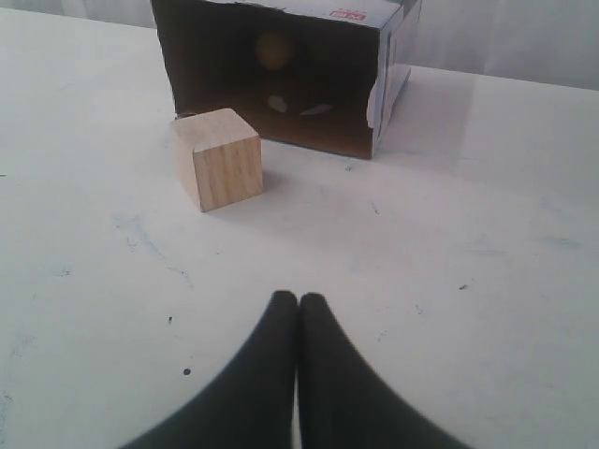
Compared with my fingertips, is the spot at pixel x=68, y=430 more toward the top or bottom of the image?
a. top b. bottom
b
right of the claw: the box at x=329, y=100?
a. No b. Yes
b
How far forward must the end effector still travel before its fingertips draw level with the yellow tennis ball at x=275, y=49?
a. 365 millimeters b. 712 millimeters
a
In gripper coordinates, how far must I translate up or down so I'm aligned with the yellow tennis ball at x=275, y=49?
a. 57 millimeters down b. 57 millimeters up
b
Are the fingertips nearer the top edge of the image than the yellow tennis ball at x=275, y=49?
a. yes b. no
b
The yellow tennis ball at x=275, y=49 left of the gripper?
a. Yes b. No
a
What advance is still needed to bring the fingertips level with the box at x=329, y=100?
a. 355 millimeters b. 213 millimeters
a
